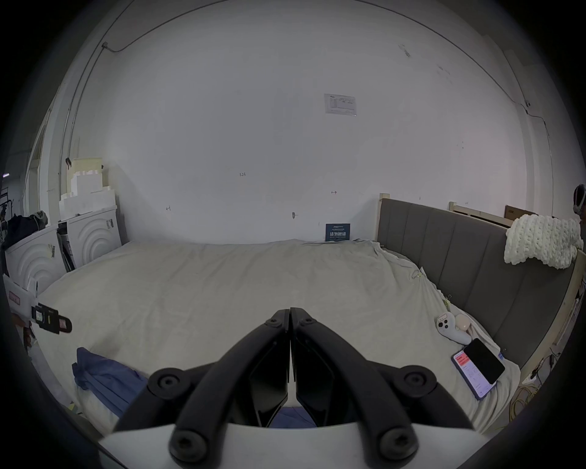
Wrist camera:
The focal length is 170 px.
| camera depth of the point at (330,244) | 110.7 centimetres |
| dist the point at (204,300) to the point at (164,221) | 103.2 centimetres |
| 3D dist the point at (280,238) to the point at (330,244) | 34.6 centimetres |
| the point at (164,221) z-depth | 116.1 centimetres |
